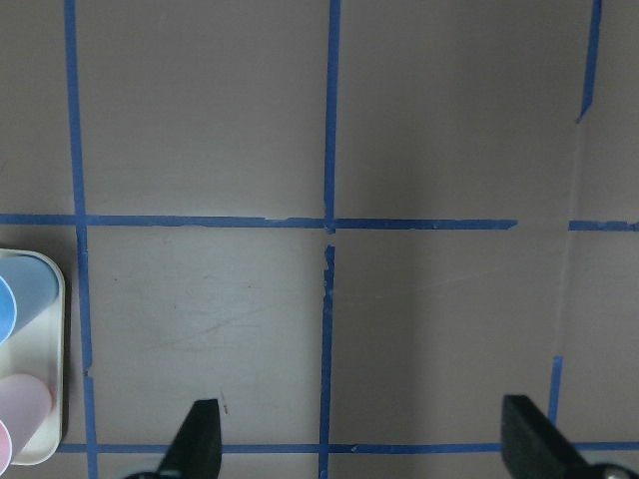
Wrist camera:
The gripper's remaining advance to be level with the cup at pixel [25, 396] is 255 mm.
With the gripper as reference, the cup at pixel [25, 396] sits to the left.
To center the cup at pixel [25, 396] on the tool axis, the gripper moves 291 mm left and 117 mm down.
